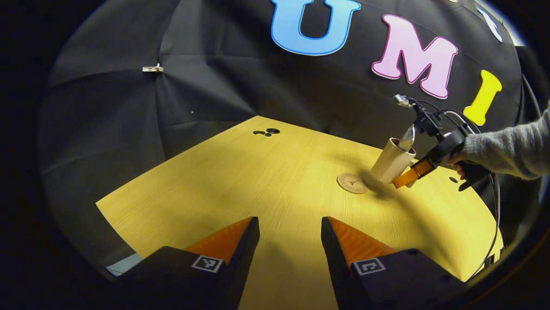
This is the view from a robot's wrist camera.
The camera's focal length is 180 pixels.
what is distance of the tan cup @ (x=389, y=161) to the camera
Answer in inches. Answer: Somewhere near 13.2 inches.
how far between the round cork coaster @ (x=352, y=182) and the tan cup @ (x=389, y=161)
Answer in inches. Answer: 4.5 inches or so.
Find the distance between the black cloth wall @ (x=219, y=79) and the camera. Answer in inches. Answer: The depth is 25.4 inches.
